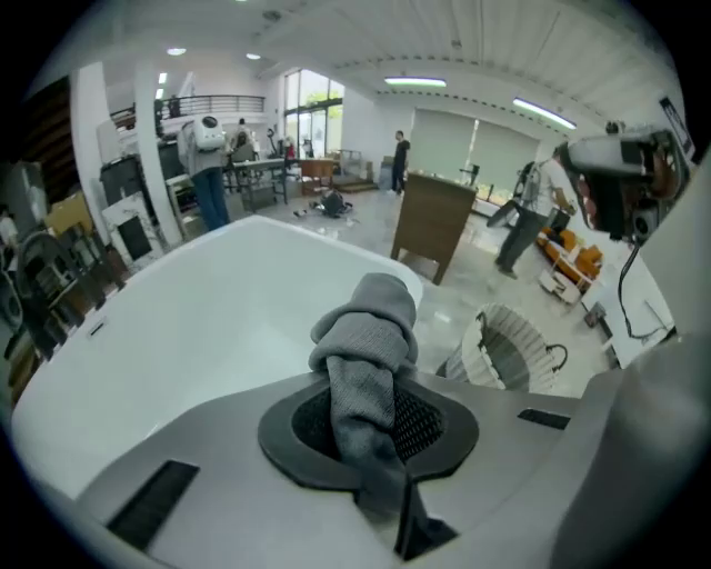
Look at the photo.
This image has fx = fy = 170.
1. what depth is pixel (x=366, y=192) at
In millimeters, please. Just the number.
4039
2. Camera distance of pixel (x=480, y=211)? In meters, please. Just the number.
3.976
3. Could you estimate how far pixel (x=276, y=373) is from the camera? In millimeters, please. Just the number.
596
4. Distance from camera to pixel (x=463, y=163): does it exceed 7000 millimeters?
no
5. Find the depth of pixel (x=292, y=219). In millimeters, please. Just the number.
2144
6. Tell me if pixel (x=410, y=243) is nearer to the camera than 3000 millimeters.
yes
